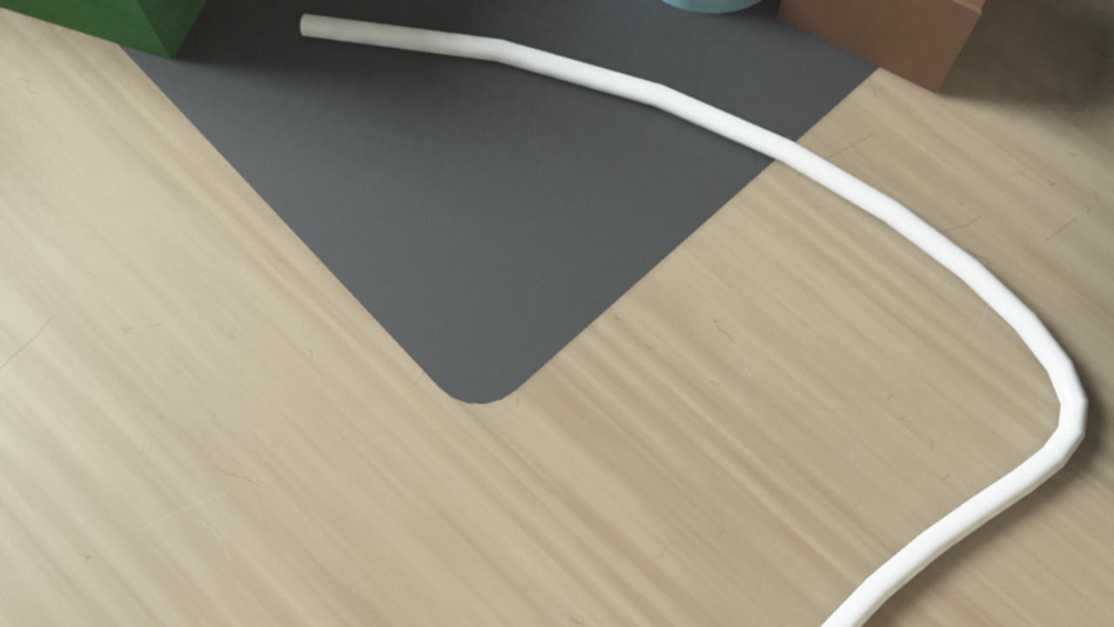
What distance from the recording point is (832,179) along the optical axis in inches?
11.04

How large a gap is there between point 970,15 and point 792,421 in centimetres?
10.9

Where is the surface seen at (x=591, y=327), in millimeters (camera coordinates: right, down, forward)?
(9, 4, 272)

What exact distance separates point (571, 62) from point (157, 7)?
4.39 inches

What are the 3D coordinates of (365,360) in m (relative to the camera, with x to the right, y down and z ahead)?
(-0.048, 0.012, 0.270)

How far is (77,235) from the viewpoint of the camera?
283mm

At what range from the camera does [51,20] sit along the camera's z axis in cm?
30.6

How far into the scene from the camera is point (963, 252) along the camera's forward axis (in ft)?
0.89

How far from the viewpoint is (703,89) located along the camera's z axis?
0.30m

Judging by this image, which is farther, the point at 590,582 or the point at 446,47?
the point at 446,47

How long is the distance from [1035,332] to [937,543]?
60 millimetres

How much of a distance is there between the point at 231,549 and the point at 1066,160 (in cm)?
23.6

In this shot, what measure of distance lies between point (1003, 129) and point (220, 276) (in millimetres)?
212

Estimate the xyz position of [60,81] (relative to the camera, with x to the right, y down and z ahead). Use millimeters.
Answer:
(-139, -65, 301)

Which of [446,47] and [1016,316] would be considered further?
[446,47]

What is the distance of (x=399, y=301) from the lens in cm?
27.5

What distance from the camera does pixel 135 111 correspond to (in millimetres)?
297

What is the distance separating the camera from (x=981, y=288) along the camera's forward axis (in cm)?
27.0

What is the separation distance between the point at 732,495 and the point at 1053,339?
8.8cm

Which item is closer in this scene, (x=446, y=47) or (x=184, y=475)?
(x=184, y=475)

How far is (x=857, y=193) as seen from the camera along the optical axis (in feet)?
0.92
